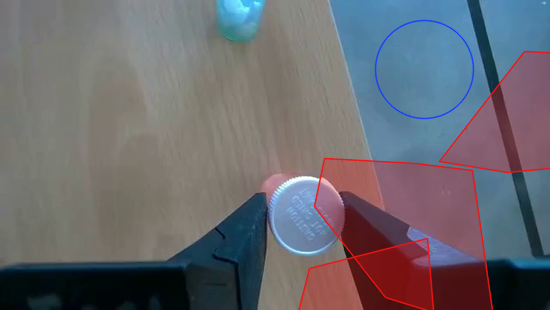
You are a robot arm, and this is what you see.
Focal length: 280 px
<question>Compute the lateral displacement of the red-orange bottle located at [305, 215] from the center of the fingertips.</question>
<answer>0.2 cm to the left</answer>
